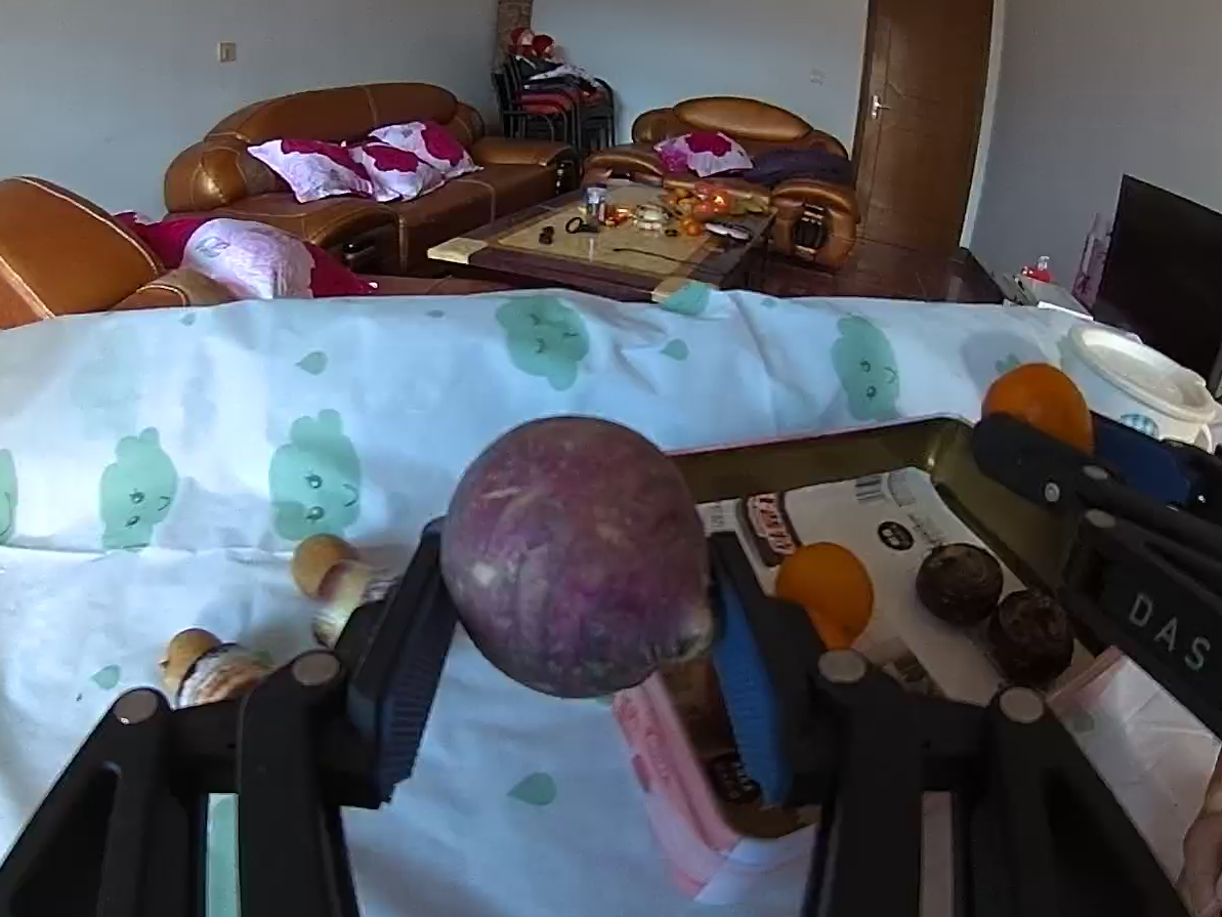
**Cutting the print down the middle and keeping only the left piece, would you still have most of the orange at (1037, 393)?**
No.

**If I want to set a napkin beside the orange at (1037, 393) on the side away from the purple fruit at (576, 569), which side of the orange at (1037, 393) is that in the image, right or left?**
Right.

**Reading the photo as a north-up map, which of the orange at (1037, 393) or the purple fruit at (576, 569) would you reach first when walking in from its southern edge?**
The purple fruit.

